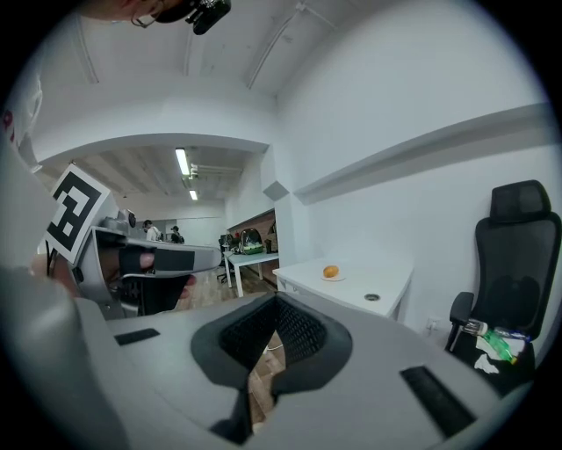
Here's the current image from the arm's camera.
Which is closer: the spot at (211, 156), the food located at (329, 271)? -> food located at (329, 271)
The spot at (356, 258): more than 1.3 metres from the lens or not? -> no
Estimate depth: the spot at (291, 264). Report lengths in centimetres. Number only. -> 154
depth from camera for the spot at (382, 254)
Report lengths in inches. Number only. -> 32
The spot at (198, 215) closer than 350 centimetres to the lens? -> no
